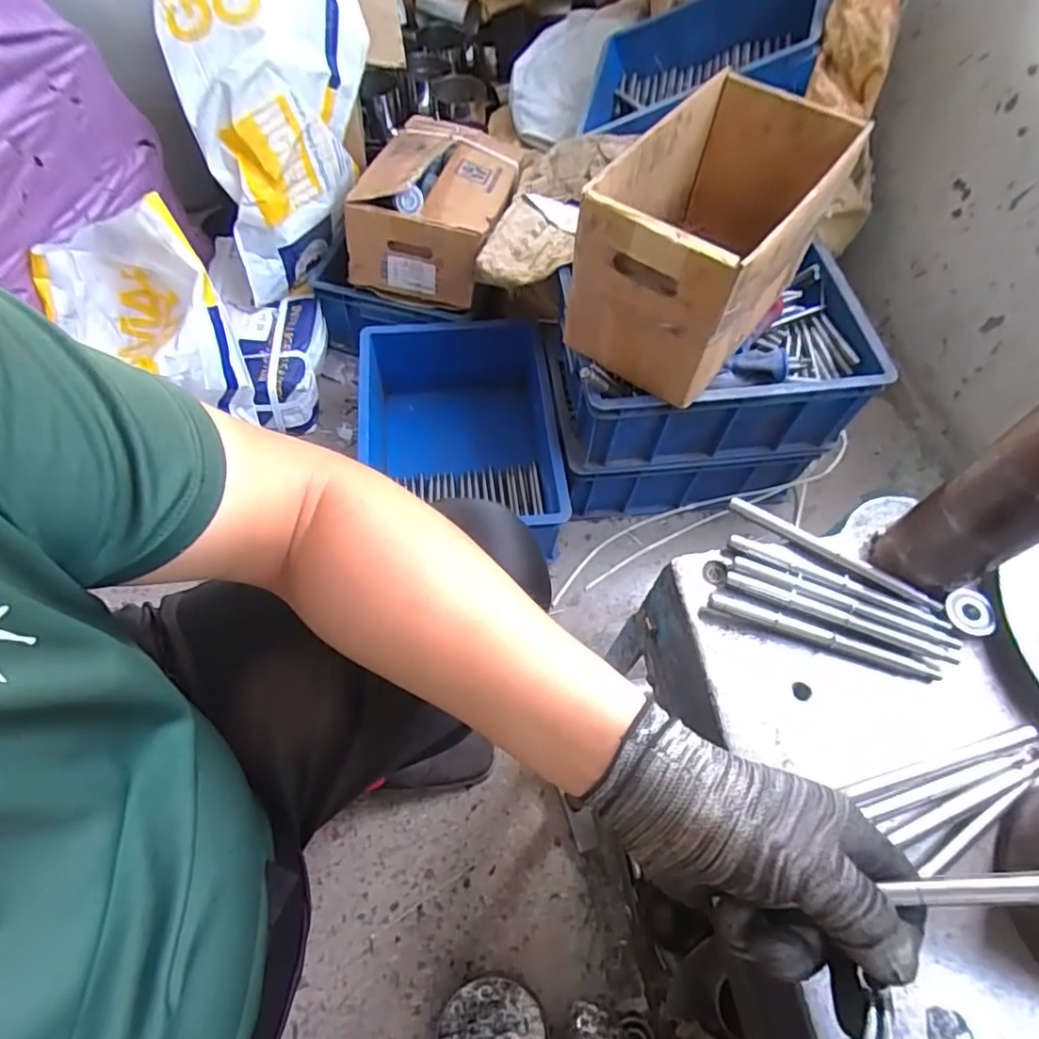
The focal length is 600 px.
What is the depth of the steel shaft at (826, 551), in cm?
46.1
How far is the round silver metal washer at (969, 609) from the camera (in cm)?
43.7
